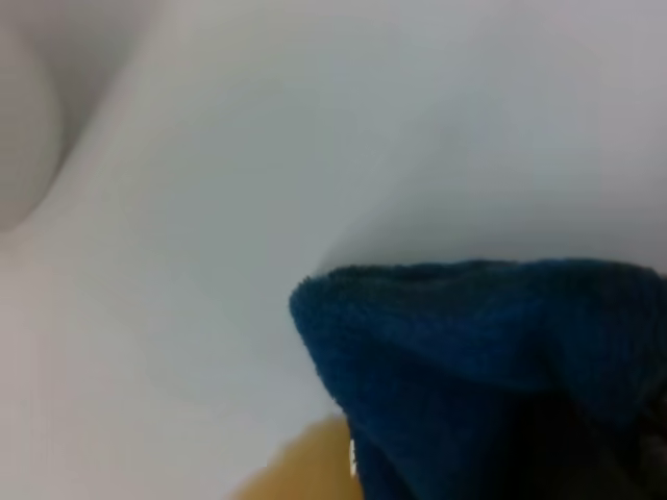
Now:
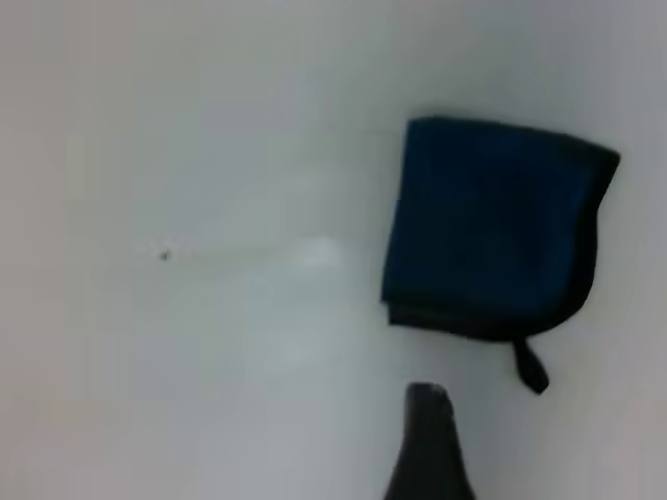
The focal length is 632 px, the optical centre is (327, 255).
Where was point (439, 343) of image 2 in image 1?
out of view
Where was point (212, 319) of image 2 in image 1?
out of view
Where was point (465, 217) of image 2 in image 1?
out of view
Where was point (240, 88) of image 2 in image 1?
out of view
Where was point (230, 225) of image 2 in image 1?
out of view
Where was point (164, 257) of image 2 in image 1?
out of view
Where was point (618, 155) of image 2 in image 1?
out of view
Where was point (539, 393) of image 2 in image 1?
out of view
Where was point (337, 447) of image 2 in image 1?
out of view
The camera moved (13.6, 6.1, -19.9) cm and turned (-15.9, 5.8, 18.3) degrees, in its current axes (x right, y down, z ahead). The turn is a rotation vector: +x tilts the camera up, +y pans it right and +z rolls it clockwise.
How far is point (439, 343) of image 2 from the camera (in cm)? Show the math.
Same point in image 1: out of view, so can't triangulate
Estimated depth ~ 37.3 cm
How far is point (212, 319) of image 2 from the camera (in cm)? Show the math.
Same point in image 1: out of view, so can't triangulate
Estimated depth ~ 36.8 cm
